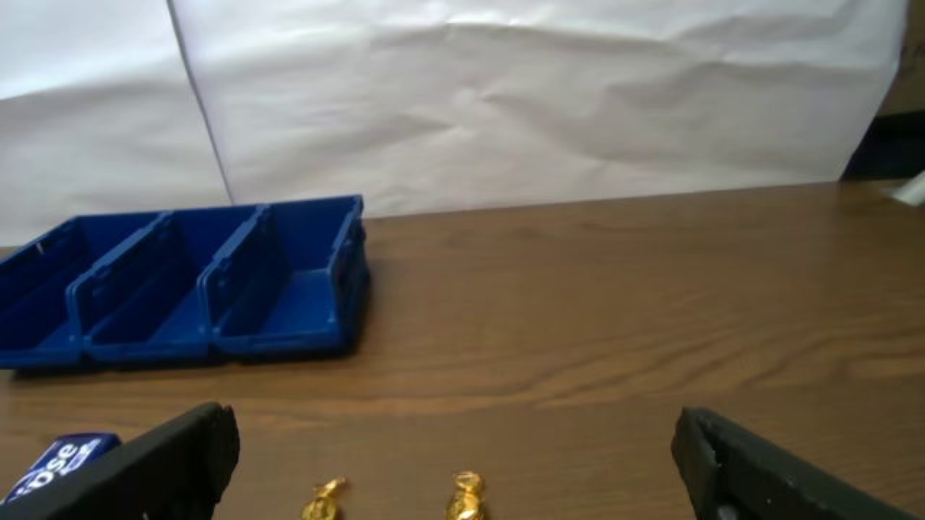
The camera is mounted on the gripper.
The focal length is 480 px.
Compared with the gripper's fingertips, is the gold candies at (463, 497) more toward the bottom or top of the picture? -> bottom
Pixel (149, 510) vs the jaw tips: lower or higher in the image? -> lower
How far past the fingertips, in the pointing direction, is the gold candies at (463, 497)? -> 98 mm
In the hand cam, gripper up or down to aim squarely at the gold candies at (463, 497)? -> down
